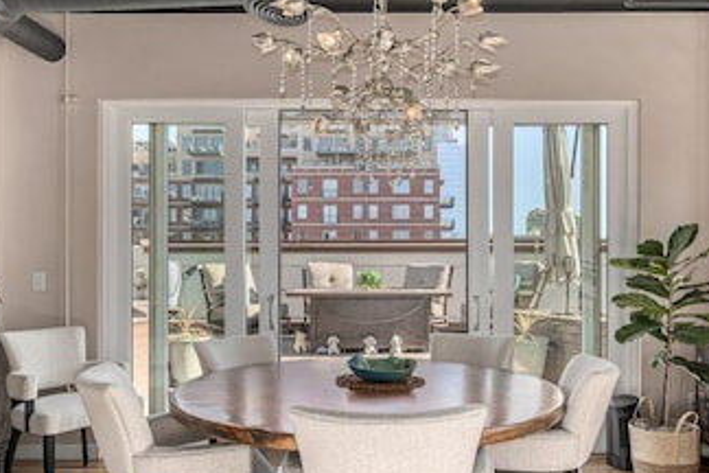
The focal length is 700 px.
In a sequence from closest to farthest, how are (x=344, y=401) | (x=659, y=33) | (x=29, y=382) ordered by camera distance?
(x=344, y=401), (x=29, y=382), (x=659, y=33)

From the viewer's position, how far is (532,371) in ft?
15.6

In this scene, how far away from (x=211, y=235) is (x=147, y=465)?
8.99 ft

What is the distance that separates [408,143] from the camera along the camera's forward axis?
303 cm

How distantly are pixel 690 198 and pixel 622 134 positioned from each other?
2.01 feet

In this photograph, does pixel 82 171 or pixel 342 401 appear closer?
pixel 342 401

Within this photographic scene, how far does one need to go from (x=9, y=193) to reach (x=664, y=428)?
14.2 feet

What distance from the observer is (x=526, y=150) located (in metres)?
4.75

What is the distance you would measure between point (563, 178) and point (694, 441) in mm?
1868

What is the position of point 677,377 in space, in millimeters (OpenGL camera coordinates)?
(2123, -929, -4449)

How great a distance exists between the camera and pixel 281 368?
329cm

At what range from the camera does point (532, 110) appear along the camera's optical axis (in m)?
4.70

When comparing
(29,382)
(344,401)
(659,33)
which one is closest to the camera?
(344,401)

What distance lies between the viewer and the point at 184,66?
475cm

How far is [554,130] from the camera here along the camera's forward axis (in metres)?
4.74

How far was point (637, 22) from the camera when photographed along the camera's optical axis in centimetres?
459

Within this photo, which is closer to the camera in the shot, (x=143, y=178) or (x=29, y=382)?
(x=29, y=382)

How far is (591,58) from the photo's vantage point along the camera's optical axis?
4.62 m

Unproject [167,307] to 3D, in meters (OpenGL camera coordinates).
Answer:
(-1.27, -0.49, -4.84)

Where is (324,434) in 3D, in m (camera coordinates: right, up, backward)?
(-0.07, -0.50, -1.74)

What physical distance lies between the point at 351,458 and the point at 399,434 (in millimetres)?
142

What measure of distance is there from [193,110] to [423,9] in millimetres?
1668

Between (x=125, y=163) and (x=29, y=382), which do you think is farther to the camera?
(x=125, y=163)
